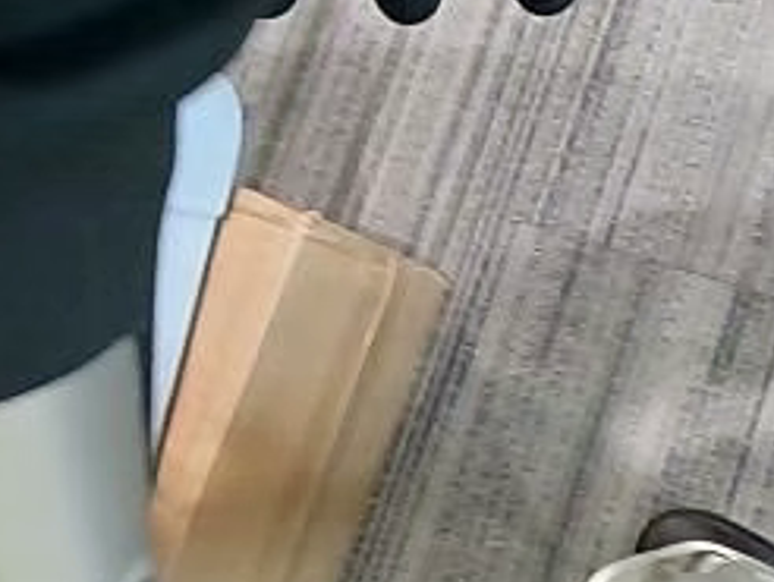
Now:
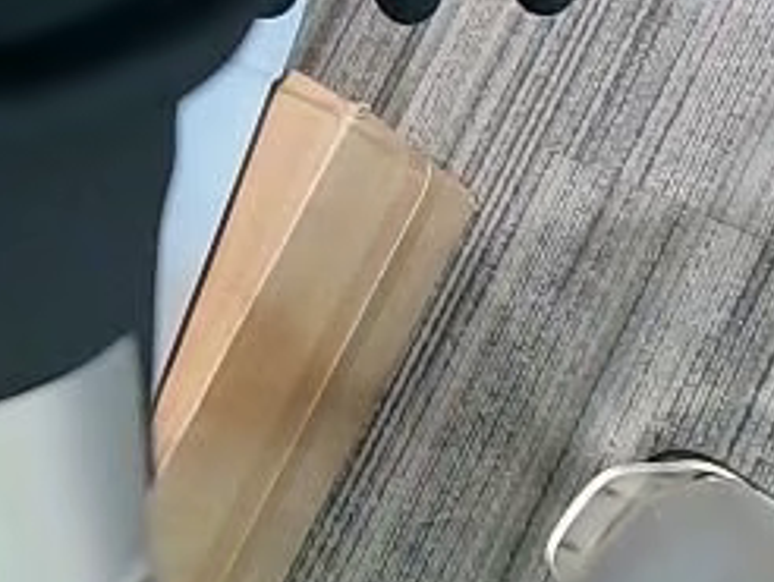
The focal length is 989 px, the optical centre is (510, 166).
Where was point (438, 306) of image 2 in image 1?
[421, 391]
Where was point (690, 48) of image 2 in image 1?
[638, 104]
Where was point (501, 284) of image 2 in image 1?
[482, 360]
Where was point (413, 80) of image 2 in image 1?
[370, 165]
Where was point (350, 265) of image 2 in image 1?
[324, 368]
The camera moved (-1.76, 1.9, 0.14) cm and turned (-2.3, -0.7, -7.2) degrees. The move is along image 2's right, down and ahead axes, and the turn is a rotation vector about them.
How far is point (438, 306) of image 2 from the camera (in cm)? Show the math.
Match in image 1: (421, 391)
Lens distortion: small
Corrected for the turn = (421, 391) rotated by (2.3, 0.7, 7.2) degrees = (409, 337)
Shift in y = 337 − 306 = 31 px
Pixels from centre = 337 − 166 = 171 px
Depth = (focal length × move down − pixels from centre × move ahead) ÷ shift = (989 × 1.9 − 171 × 0.14) ÷ 31 = (1879.1 − 23.94) ÷ 31 = 1855.16 ÷ 31 = 59.8 cm
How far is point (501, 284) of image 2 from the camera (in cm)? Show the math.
Match in image 1: (482, 360)
Lens distortion: small
Corrected for the turn = (482, 360) rotated by (2.3, 0.7, 7.2) degrees = (473, 315)
Shift in y = 315 − 284 = 31 px
Pixels from centre = 315 − 166 = 149 px
Depth = (focal length × move down − pixels from centre × move ahead) ÷ shift = (989 × 1.9 − 149 × 0.14) ÷ 31 = (1879.1 − 20.86) ÷ 31 = 1858.24 ÷ 31 = 59.9 cm
